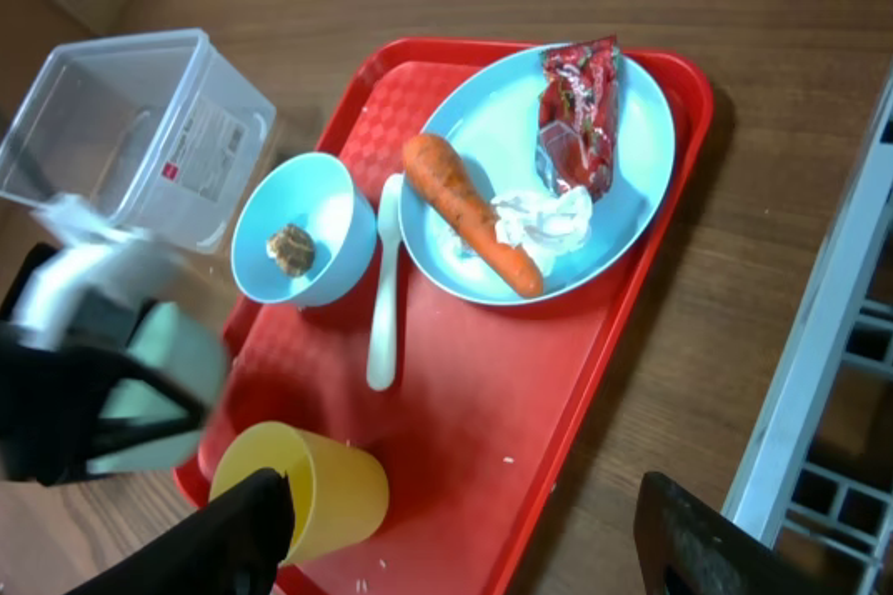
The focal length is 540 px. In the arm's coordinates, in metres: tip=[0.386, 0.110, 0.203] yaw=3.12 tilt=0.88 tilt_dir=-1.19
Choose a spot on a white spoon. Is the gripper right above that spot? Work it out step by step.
White spoon: at (380, 309)
Where the gripper would land: (639, 499)
Gap right in the image ~ -0.159 m
Gap up in the image ~ 0.125 m
Image right, in the arm's axes = (cos(yaw), sin(yaw)) = (cos(3.12), sin(3.12)) = (-1.000, 0.022)
Image up, in the arm's axes = (-sin(yaw), cos(yaw)) = (-0.022, -1.000)
Move = gap right * image right + gap up * image up = -0.159 * (-1.000, 0.022) + 0.125 * (-0.022, -1.000) = (0.156, -0.128) m
Goal = tip + move = (0.386, 0.110) + (0.156, -0.128) = (0.542, -0.018) m
Distance to move = sqrt(0.156**2 + (-0.128)**2) = 0.202 m
Lined up (within 0.02 m)? 0.202 >= 0.02, so no
